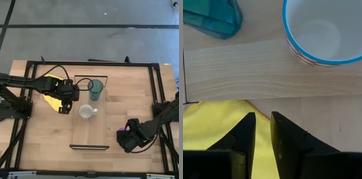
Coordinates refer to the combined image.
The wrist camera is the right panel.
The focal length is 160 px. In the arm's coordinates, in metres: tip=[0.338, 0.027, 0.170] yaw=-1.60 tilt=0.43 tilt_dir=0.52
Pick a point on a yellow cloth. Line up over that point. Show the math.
Yellow cloth: at (213, 130)
Where the gripper would land: (279, 103)
Gap right in the picture ≈ -0.120 m
Gap up in the picture ≈ -0.050 m
Picture right, in the arm's axes = (cos(yaw), sin(yaw)) = (cos(-1.60), sin(-1.60)) = (-0.029, -1.000)
Picture up, in the arm's axes = (-sin(yaw), cos(yaw)) = (1.000, -0.029)
Move = gap right * picture right + gap up * picture up = -0.120 * (-0.029, -1.000) + (-0.050) * (1.000, -0.029) = (-0.047, 0.121) m
Target = tip + move = (0.338, 0.027) + (-0.047, 0.121) = (0.291, 0.148) m
Distance to move = sqrt((-0.047)^2 + 0.121^2) = 0.130 m
Lined up before the move (within 0.02 m)? 0.130 >= 0.02, so no
